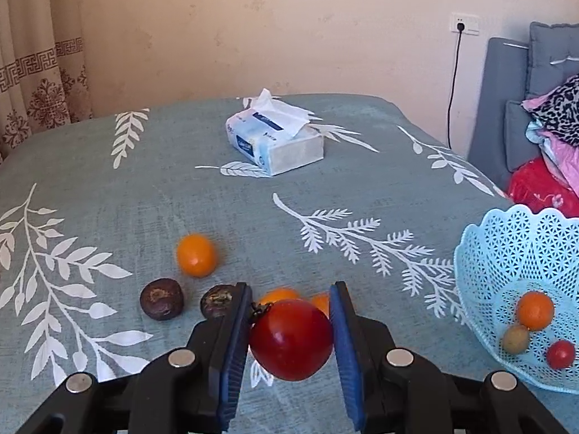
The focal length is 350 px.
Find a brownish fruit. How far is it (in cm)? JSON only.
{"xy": [160, 298], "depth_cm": 27.0}
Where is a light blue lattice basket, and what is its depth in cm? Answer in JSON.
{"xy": [520, 250], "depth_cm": 31.2}
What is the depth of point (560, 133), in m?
1.12
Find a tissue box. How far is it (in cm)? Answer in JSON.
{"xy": [254, 135], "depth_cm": 46.8}
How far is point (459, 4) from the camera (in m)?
1.21
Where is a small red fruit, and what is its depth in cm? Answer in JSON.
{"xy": [292, 336], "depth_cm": 10.2}
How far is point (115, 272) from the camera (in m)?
0.32
